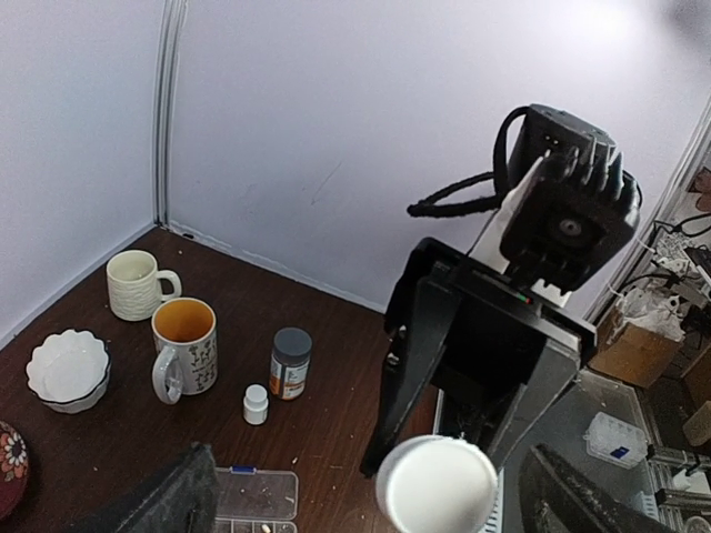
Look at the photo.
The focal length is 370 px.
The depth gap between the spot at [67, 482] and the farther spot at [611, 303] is 334 millimeters.
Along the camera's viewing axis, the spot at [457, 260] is 171 millimeters out.
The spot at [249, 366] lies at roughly 565 millimeters from the camera.
